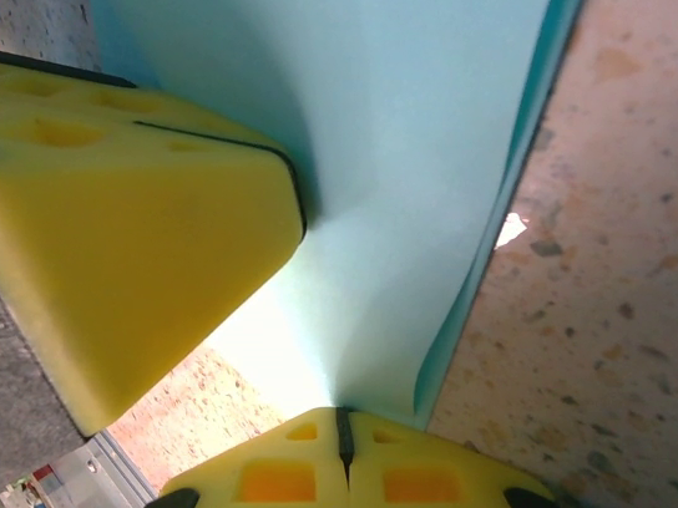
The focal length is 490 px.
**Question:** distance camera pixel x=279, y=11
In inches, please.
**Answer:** 2.5 inches

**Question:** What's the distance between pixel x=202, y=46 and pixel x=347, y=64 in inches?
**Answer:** 1.2 inches

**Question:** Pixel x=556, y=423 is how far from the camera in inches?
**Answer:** 2.4 inches

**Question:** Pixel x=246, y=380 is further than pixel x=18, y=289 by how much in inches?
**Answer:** 2.8 inches

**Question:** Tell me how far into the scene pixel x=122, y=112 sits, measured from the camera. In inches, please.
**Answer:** 2.8 inches

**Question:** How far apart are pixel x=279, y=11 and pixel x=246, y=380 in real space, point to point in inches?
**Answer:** 3.4 inches

